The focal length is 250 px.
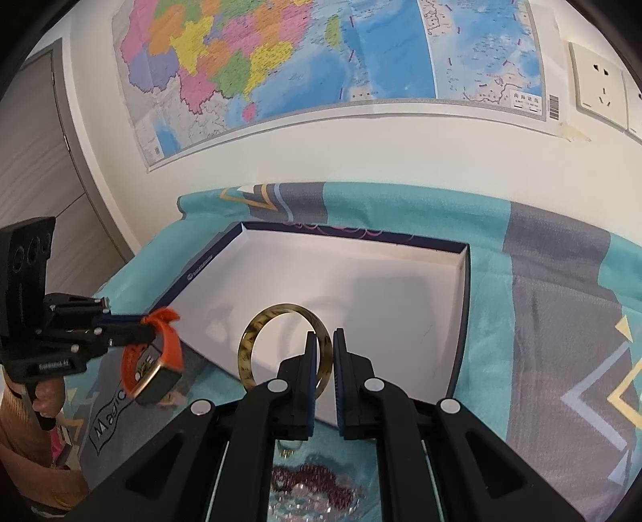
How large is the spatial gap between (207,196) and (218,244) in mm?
236

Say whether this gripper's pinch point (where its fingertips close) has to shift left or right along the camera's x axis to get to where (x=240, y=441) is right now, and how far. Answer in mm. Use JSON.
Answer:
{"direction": "left", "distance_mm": 23}

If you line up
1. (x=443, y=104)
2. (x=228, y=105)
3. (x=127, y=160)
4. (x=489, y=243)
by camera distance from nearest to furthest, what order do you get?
(x=443, y=104)
(x=489, y=243)
(x=228, y=105)
(x=127, y=160)

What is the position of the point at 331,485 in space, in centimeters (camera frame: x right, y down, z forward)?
(0.5, 13.1, 11.4)

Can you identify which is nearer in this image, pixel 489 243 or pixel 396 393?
pixel 396 393

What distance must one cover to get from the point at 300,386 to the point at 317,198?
308 millimetres

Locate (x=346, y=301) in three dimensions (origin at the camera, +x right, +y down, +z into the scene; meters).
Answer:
(0.022, 0.022, 0.224)

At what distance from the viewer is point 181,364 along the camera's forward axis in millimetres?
139

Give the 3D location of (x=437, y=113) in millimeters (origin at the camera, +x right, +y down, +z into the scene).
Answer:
(129, -185, 209)

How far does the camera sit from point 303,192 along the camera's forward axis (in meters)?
0.35

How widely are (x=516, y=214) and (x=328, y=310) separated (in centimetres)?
24.5

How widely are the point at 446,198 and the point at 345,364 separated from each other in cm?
25.5

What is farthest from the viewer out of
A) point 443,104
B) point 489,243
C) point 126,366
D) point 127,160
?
point 127,160

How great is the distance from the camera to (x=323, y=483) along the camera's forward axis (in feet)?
0.38

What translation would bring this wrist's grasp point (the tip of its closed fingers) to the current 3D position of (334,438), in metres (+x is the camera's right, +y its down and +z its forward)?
(0.007, 0.071, 0.010)

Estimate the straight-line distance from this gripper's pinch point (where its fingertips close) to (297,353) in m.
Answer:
0.07

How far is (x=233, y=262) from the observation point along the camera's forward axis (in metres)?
0.31

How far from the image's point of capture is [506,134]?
0.18 meters

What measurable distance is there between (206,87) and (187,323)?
1.311 ft

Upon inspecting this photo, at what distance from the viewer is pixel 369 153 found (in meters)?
0.29

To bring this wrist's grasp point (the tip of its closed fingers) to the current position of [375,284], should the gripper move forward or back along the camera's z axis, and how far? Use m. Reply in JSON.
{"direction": "forward", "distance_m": 0.102}

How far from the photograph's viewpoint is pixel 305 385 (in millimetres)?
80

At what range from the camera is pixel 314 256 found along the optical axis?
28.1 cm

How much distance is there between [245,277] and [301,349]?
12.7 cm

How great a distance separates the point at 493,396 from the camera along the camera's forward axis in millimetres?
129

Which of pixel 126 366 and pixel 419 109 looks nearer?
pixel 126 366

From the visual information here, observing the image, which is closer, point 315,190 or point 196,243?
point 315,190
